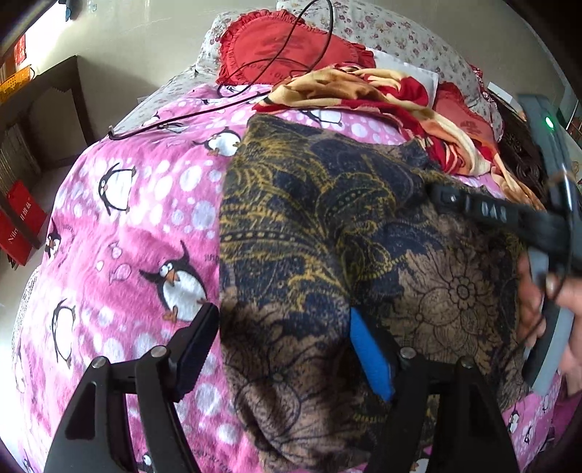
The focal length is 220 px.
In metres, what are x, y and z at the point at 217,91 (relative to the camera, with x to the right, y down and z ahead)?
(-0.142, -0.349, 0.390)

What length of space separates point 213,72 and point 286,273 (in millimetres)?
757

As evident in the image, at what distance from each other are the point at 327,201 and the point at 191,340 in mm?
101

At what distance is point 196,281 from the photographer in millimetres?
140

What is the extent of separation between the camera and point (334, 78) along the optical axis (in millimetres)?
228

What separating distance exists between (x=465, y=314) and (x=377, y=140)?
19.1 cm

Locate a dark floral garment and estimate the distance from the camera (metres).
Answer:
[327,233], 0.123 metres

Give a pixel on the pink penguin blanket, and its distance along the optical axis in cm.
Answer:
(138,218), 15.5 cm

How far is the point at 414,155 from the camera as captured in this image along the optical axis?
0.591 feet

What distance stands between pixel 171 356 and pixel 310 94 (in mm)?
254

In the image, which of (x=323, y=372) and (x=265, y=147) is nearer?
(x=323, y=372)

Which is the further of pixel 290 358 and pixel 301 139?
pixel 301 139

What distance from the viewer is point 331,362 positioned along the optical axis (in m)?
0.101

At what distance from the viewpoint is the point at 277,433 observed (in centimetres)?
8.7

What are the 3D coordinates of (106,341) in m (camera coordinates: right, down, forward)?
(-0.112, 0.059, 0.100)

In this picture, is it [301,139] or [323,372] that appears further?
[301,139]

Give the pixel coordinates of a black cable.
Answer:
[203,111]

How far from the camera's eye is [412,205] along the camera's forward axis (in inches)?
5.82

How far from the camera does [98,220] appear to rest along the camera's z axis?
0.529 feet

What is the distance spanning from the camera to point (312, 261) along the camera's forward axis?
11.2 centimetres
